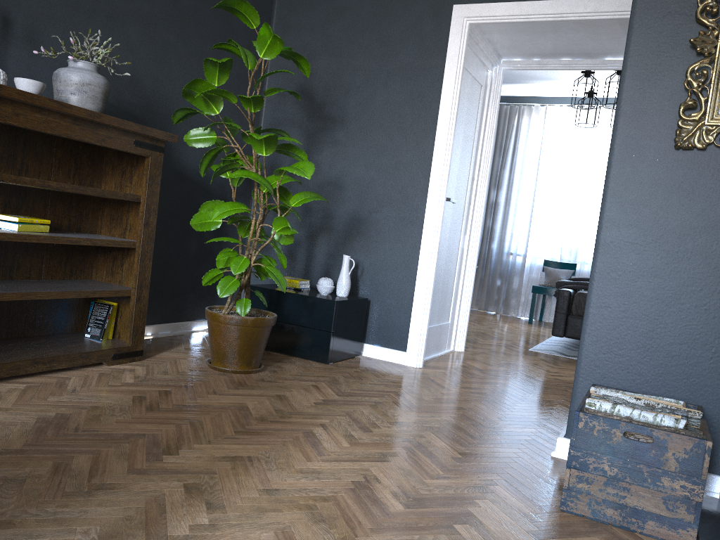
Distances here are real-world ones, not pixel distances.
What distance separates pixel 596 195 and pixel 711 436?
600 centimetres

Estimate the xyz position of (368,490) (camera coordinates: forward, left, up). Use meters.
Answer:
(1.94, -0.03, -0.66)

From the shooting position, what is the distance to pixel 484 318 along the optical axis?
24.6 ft

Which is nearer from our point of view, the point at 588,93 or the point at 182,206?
the point at 182,206

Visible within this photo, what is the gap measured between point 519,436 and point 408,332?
1.40 m

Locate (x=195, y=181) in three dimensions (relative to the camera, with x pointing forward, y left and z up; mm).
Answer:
(4002, 1058, 635)

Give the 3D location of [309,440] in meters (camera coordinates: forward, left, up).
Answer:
(2.33, 0.19, -0.60)

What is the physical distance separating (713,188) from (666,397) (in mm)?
798

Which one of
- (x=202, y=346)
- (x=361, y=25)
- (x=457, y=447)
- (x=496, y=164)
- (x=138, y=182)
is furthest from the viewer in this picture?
(x=496, y=164)

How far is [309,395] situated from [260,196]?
1.04m

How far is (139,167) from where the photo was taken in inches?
125

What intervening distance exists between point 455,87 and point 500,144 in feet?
15.4

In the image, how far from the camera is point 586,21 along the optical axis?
3.73 m

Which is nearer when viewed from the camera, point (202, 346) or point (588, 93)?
point (202, 346)

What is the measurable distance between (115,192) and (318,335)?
1.41 metres

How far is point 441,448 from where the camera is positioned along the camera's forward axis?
2442mm

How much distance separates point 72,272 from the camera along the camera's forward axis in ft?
10.6

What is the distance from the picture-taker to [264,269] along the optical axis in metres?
3.44

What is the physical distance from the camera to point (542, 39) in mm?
4135

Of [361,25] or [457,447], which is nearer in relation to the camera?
[457,447]

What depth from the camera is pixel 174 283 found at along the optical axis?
156 inches

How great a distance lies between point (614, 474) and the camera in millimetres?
1901

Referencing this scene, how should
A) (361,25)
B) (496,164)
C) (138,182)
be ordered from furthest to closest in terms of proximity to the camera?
(496,164)
(361,25)
(138,182)
